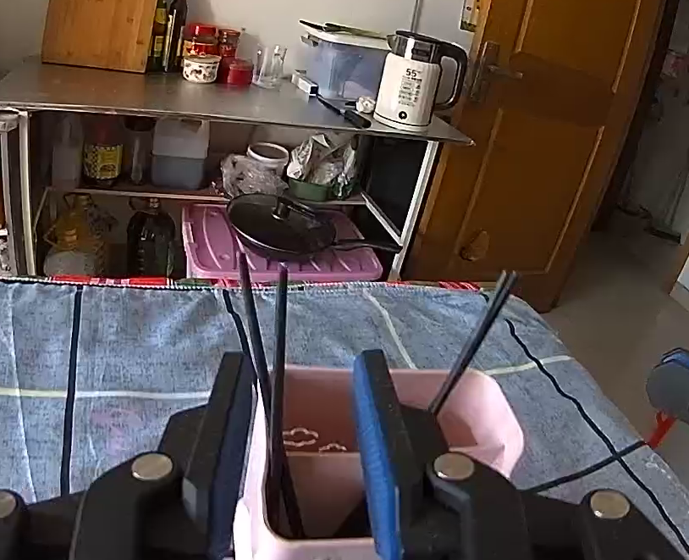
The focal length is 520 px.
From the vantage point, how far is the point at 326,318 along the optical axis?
21.97 inches

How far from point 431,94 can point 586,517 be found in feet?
4.17

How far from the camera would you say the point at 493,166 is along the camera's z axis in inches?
61.40

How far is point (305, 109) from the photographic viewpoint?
1.27 m

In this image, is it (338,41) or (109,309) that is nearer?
(109,309)

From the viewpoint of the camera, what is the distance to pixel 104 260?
1.49m

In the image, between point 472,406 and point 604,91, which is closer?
point 472,406

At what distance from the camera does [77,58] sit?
1191 mm

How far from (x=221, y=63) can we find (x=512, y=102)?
86.4 centimetres

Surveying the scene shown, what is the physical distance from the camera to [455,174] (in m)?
1.52

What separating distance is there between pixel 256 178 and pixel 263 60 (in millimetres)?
346

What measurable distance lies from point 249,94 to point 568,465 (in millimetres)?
1155

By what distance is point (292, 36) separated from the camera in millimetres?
1445

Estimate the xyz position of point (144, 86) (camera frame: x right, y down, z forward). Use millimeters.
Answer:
(-490, -471, 1153)

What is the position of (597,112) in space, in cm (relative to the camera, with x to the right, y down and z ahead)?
(89.5, -56.0, 160.1)

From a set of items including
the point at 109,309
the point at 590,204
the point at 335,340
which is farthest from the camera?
the point at 590,204

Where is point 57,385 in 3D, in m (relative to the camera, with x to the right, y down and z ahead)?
(-0.238, 0.094, 0.387)

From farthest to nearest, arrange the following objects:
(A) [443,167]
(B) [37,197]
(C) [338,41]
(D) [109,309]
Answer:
(A) [443,167]
(C) [338,41]
(B) [37,197]
(D) [109,309]

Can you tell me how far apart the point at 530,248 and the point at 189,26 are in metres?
1.39

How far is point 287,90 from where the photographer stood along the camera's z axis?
1396 millimetres

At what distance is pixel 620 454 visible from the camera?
18.31 inches

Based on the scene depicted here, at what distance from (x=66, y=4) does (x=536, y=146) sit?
1482 mm
